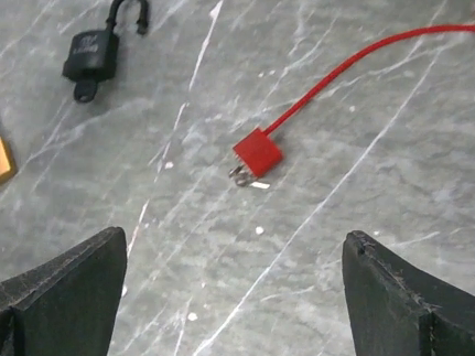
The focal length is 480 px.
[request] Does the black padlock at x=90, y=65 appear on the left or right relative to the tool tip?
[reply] Easy: left.
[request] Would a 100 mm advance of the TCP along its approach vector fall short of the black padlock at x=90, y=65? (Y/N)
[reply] Y
